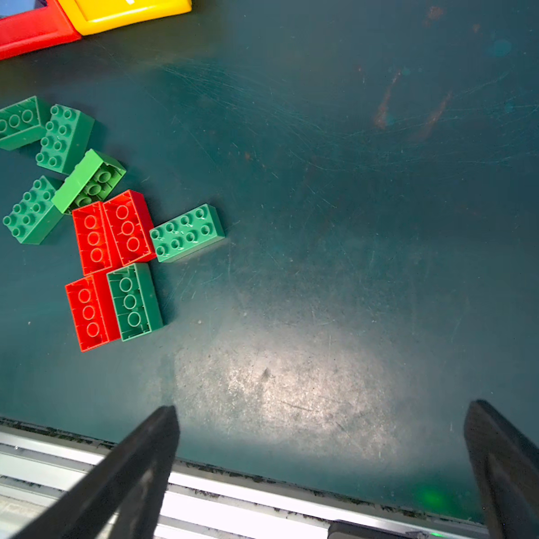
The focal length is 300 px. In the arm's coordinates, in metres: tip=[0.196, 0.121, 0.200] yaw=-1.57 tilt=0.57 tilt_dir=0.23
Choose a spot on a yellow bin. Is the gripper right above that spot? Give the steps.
Yellow bin: pixel (103, 17)
Spot straight below the gripper: (335, 328)
Gap right in the image ~ -0.222 m
Gap up in the image ~ 0.282 m
Image right, in the arm's axes = (cos(yaw), sin(yaw)) = (cos(-1.57), sin(-1.57)) = (0.001, -1.000)
Image up, in the arm's axes = (-sin(yaw), cos(yaw)) = (1.000, 0.001)
Move = gap right * image right + gap up * image up = -0.222 * (0.001, -1.000) + 0.282 * (1.000, 0.001) = (0.282, 0.222) m
New position = tip + move = (0.196, 0.121) + (0.282, 0.222) = (0.478, 0.343) m
Length of the move = sqrt(0.282**2 + 0.222**2) = 0.359 m
Lined up (within 0.02 m)? 0.359 >= 0.02, so no
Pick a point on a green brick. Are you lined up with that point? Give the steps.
Green brick: pixel (130, 283)
Spot straight below the gripper: (335, 328)
Gap right in the image ~ -0.200 m
Gap up in the image ~ 0.038 m
Image right, in the arm's axes = (cos(yaw), sin(yaw)) = (cos(-1.57), sin(-1.57)) = (0.001, -1.000)
Image up, in the arm's axes = (-sin(yaw), cos(yaw)) = (1.000, 0.001)
Move = gap right * image right + gap up * image up = -0.200 * (0.001, -1.000) + 0.038 * (1.000, 0.001) = (0.038, 0.200) m
New position = tip + move = (0.196, 0.121) + (0.038, 0.200) = (0.234, 0.321) m
Length of the move = sqrt(0.038**2 + 0.200**2) = 0.204 m
Lined up (within 0.02 m)? 0.204 >= 0.02, so no
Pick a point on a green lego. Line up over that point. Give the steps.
Green lego: pixel (193, 231)
Spot straight below the gripper: (335, 328)
Gap right in the image ~ -0.131 m
Gap up in the image ~ 0.085 m
Image right, in the arm's axes = (cos(yaw), sin(yaw)) = (cos(-1.57), sin(-1.57)) = (0.001, -1.000)
Image up, in the arm's axes = (-sin(yaw), cos(yaw)) = (1.000, 0.001)
Move = gap right * image right + gap up * image up = -0.131 * (0.001, -1.000) + 0.085 * (1.000, 0.001) = (0.085, 0.131) m
New position = tip + move = (0.196, 0.121) + (0.085, 0.131) = (0.281, 0.252) m
Length of the move = sqrt(0.085**2 + 0.131**2) = 0.156 m
Lined up already (within 0.02 m)? 0.156 >= 0.02, so no
